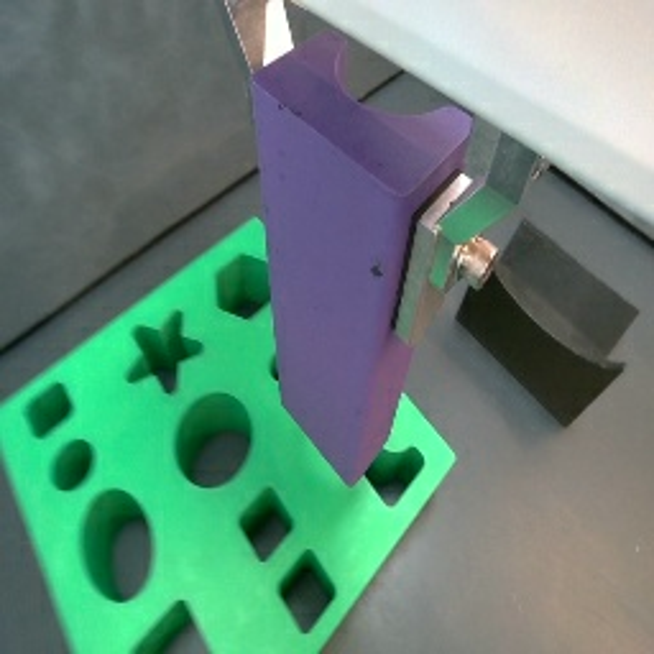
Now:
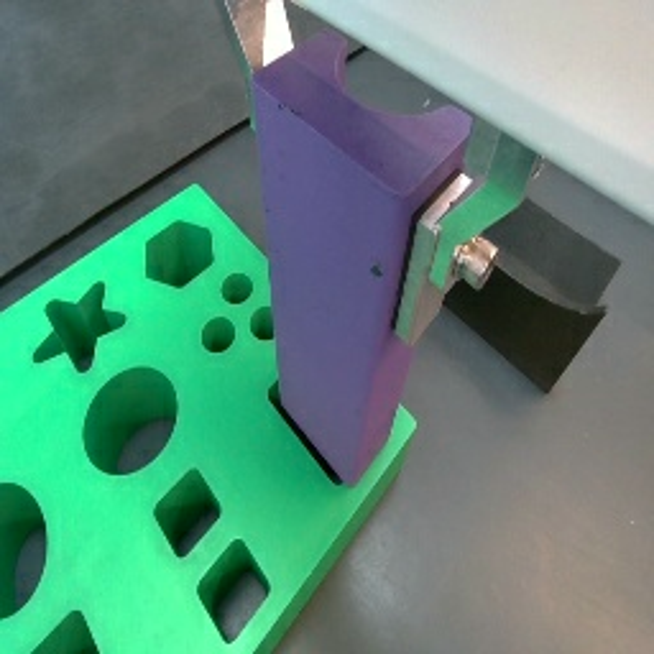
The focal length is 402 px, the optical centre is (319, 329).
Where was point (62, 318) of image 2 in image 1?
[145, 341]
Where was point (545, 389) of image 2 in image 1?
[564, 424]
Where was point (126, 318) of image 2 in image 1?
[203, 346]
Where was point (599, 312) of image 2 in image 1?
[617, 368]
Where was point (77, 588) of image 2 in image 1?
[181, 581]
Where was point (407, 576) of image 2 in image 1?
[440, 582]
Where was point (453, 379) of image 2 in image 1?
[482, 409]
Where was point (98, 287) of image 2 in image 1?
[176, 315]
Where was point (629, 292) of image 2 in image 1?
[645, 334]
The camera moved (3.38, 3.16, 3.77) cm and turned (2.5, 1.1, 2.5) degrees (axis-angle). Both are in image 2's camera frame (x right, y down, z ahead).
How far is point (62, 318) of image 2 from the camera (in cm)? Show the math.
Match in image 1: (145, 341)
Lens distortion: small
With the camera's turn undone = (145, 341) rotated by (-2.5, -1.1, -2.5) degrees = (136, 367)
Shift in x = 136 − 62 = 74 px
Pixels from centre = 136 − 319 = -183 px
Depth = (focal length × move right − pixels from centre × move ahead) ÷ shift = (402 × 3.38 − (-183) × 3.77) ÷ 74 = (1358.76 − (-689.91)) ÷ 74 = 2048.67 ÷ 74 = 27.7 cm
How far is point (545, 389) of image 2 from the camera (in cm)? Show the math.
Match in image 1: (564, 424)
Lens distortion: small, but non-square pixels can throw off triangulation
Depth ≈ 29.7 cm
